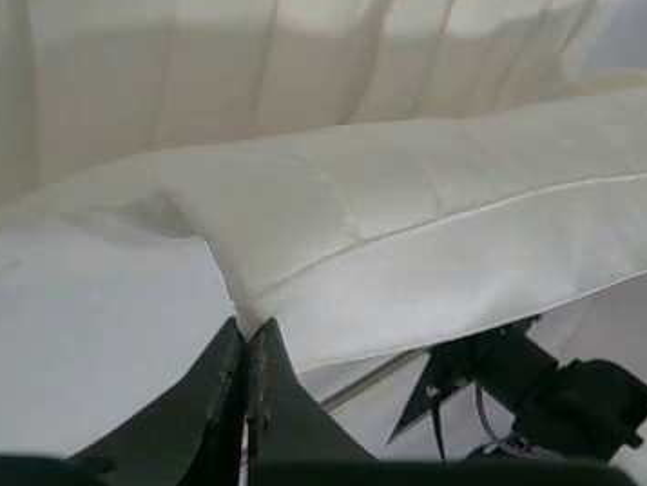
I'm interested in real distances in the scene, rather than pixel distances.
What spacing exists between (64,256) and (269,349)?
0.494ft

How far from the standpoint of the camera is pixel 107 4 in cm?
20.2

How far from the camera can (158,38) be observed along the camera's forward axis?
223 mm

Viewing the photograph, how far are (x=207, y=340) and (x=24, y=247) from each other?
0.426 feet

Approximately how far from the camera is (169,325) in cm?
31.5

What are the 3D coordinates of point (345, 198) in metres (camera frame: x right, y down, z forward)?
(0.005, -0.011, 0.175)

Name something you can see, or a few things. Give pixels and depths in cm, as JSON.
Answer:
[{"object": "clothing", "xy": [475, 196], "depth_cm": 21.0}]

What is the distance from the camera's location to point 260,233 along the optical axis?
0.502 ft

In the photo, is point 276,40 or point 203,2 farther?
point 276,40

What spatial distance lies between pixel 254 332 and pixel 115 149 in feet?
0.413

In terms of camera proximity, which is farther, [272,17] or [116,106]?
[272,17]

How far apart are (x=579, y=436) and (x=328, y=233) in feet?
1.555

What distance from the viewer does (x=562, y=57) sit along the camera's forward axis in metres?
0.445

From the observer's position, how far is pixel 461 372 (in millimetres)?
650

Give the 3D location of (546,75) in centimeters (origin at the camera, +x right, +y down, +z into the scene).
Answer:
(13.5, -10.2, 44.3)

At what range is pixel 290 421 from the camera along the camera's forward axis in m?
0.090

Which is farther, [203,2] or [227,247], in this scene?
[203,2]

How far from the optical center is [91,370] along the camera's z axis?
0.294 meters
